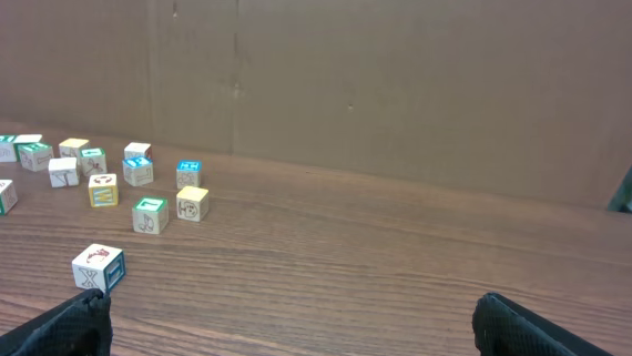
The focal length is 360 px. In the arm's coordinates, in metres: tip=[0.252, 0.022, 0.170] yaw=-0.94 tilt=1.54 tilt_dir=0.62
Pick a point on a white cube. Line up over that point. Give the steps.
White cube: at (99, 267)
Going straight down, the gripper lands: below the picture
Gap right in the picture ≈ -0.161 m
Gap up in the picture ≈ 0.175 m
Picture right, in the arm's axes = (cos(yaw), sin(yaw)) = (cos(-0.94), sin(-0.94)) = (0.590, -0.808)
Picture up, in the arm's axes = (-sin(yaw), cos(yaw)) = (0.808, 0.590)
Move = gap right × picture right + gap up × picture up = -0.161 × (0.590, -0.808) + 0.175 × (0.808, 0.590) = (0.046, 0.233) m
Goal = tip + move = (0.252, 0.022) + (0.046, 0.233) = (0.298, 0.255) m
Distance to move = √(0.046² + 0.233²) = 0.237 m
Already lined up (within 0.02 m)? 0.237 ≥ 0.02, so no
